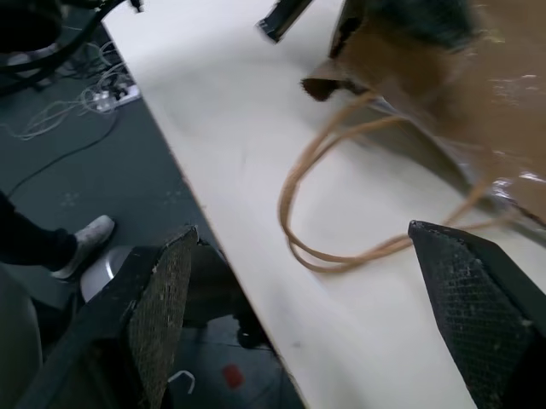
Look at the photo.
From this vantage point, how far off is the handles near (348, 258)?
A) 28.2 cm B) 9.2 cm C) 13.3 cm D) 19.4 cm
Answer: D
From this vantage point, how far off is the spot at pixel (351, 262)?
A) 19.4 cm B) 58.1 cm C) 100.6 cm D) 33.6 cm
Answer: A
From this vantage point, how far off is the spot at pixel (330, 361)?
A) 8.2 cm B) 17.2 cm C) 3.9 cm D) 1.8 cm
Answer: B
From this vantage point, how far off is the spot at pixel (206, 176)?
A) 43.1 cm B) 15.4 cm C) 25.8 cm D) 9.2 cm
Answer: C
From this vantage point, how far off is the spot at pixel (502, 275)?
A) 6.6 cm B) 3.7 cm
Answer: A
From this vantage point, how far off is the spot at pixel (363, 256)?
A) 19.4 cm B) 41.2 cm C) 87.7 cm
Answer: A
